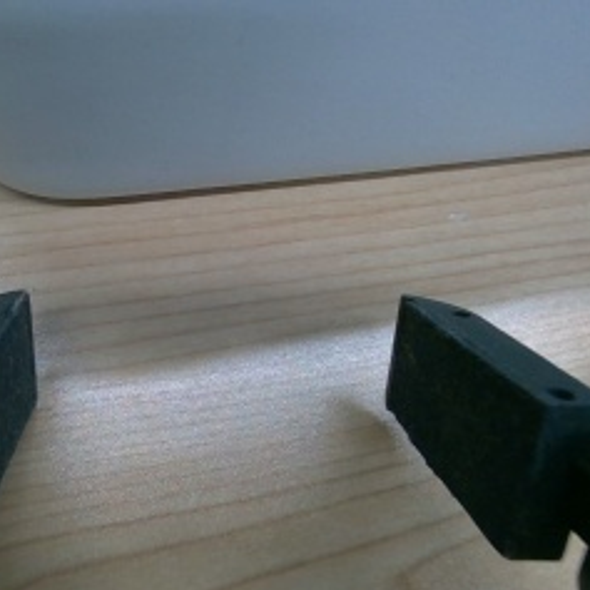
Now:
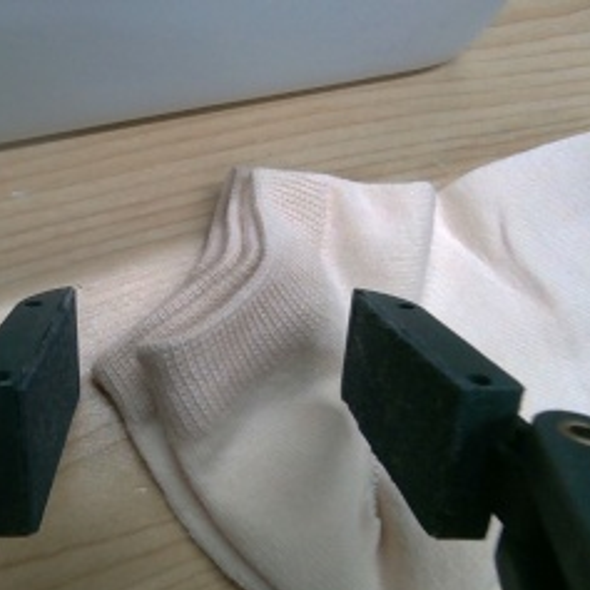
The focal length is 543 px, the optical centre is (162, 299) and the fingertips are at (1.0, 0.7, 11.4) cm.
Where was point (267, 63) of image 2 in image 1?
out of view
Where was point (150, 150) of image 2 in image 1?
[578, 186]
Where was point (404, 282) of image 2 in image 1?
out of view
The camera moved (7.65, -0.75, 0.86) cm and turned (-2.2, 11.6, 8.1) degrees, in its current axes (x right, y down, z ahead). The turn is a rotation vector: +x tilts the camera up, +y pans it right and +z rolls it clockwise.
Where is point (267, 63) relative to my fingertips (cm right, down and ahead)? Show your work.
Match in image 1: out of view, so can't triangulate
Estimated depth: about 14.9 cm
Right of the camera = (x - centre x) * depth / focal length = (267 - 162) * 14.9 / 543 = 2.9 cm
Down from the camera = (y - centre y) * depth / focal length = (63 - 299) * 14.9 / 543 = -6.5 cm
Offset = (right, down, depth) - fingertips = (2.9, -6.5, 14.9) - (1.0, 0.7, 11.4) = (1.9, -7.2, 3.5) cm
If I closed now, would that point be between the fingertips? no
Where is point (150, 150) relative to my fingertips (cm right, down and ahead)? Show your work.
Match in image 1: (578, 186)
Lens distortion: small
Without the rotation = (578, 186) rotated by (2.2, -11.6, -8.1) degrees = (410, 134)
Shift in x = 410 - 150 = 260 px
Pixels from centre = 410 - 162 = 248 px
Depth = (focal length * move right - pixels from centre * move ahead) / shift = (543 * 7.65 - 248 * 0.86) / 260 = (4153.95 - 213.28) / 260 = 3940.67 / 260 = 15.2 cm
Right of the camera = (x - centre x) * depth / focal length = (150 - 162) * 15.2 / 543 = -0.3 cm
Down from the camera = (y - centre y) * depth / focal length = (150 - 299) * 15.2 / 543 = -4.2 cm
Offset = (right, down, depth) - fingertips = (-0.3, -4.2, 15.2) - (1.0, 0.7, 11.4) = (-1.3, -4.9, 3.8) cm
If I closed now, would that point be between the fingertips? no
